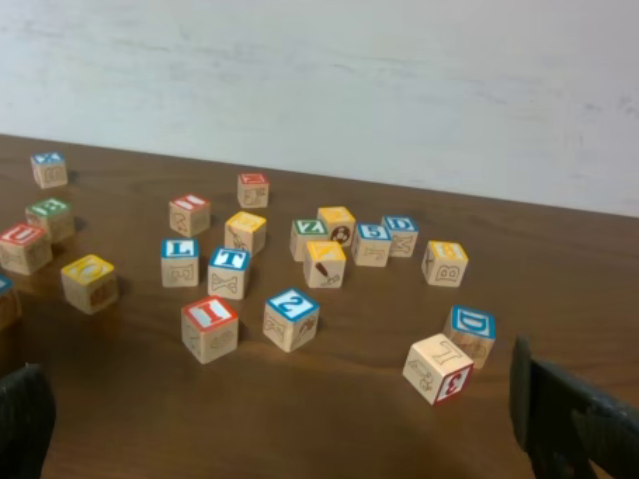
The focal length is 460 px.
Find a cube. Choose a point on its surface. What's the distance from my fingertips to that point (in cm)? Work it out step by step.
Where the fingertips would meet: at (276, 408), depth ≈ 9.5 cm
Cube: at (440, 364), depth ≈ 29.8 cm
Ahead = object depth - fingertip depth = 29.8 - 9.5 = 20.3 cm
Right of the fingertips ≈ 10.7 cm
Down from the fingertips ≈ 4.6 cm
Distance = √(ahead² + right² + down²) = √(20.3² + 10.7² + 4.6²) = 23.4 cm
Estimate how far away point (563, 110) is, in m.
0.541
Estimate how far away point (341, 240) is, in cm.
45.0
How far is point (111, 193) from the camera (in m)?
0.522
